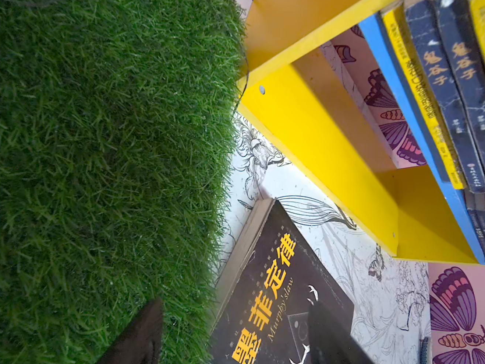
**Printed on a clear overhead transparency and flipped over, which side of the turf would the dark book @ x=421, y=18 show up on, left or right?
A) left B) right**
A

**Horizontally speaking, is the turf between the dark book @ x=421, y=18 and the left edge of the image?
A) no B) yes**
B

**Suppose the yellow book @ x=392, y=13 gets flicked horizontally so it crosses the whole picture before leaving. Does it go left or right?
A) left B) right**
A

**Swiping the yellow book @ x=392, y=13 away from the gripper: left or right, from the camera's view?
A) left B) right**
B

